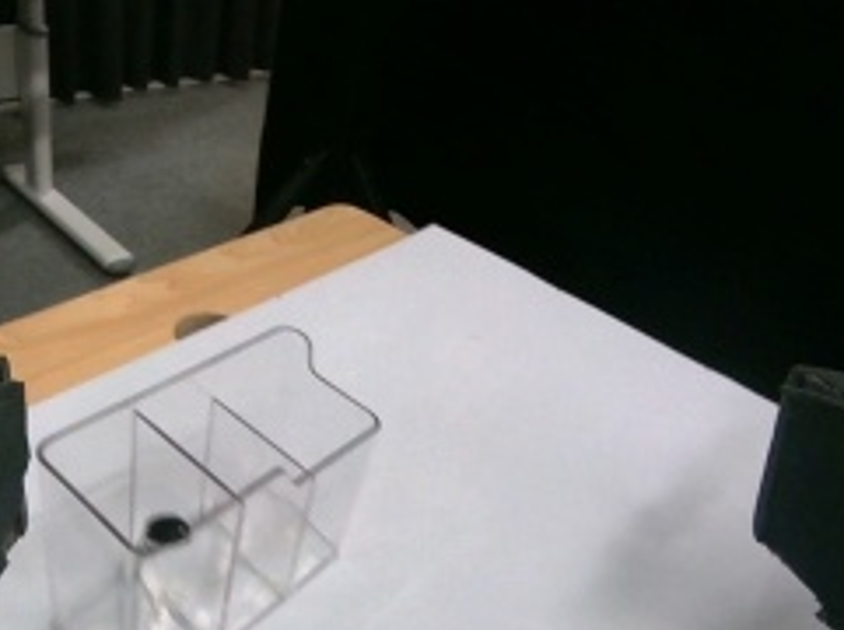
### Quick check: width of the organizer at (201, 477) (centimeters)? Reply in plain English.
Close to 14.4cm.

